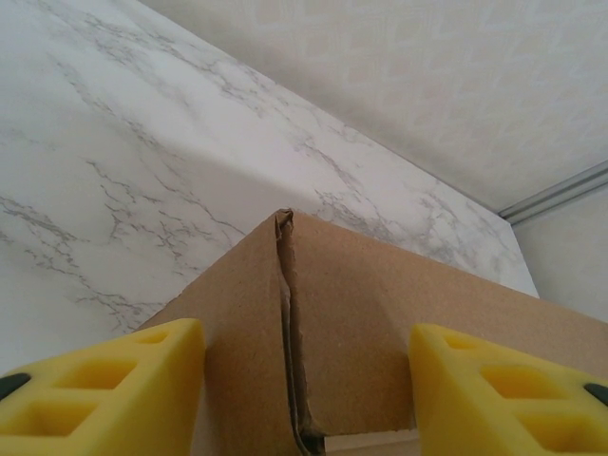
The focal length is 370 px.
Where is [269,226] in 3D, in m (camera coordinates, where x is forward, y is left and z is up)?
(0.097, 0.009, 0.000)

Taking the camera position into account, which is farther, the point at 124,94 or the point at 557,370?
the point at 124,94

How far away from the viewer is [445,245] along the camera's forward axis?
1.628 ft

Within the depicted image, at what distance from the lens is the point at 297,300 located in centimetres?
8.4

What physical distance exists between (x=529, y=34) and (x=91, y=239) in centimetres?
46.9

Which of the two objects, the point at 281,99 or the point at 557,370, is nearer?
the point at 557,370

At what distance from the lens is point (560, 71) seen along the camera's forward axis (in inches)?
17.89

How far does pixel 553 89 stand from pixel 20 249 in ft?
1.919

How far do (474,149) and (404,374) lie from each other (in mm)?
566

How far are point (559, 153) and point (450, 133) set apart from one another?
21.9 centimetres

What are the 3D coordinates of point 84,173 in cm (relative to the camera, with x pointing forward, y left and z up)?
(22.4, 13.3, 3.2)

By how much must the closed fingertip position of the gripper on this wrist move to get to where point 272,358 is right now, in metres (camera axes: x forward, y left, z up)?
(-0.017, 0.007, 0.002)

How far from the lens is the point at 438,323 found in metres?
0.111

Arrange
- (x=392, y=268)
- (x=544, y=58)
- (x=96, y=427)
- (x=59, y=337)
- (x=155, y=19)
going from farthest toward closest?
(x=544, y=58) > (x=155, y=19) > (x=59, y=337) > (x=392, y=268) > (x=96, y=427)

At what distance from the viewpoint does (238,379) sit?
0.274 feet

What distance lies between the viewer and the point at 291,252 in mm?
91

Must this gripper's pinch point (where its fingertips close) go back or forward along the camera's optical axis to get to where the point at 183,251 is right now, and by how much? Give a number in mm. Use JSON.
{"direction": "forward", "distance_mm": 150}

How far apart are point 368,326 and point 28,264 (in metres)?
0.180

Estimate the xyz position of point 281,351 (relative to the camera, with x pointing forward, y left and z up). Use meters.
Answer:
(0.077, 0.004, -0.026)

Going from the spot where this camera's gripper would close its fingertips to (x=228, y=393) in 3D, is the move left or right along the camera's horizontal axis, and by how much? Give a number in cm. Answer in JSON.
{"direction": "left", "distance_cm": 1.8}

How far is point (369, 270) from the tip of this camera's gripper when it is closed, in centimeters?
2.7

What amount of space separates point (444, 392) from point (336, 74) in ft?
1.360

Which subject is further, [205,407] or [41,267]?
[41,267]

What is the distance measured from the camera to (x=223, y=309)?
0.098 metres

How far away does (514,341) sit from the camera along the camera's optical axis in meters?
0.135

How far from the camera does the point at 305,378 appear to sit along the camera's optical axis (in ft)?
0.241

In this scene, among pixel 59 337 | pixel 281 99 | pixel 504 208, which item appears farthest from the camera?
pixel 504 208
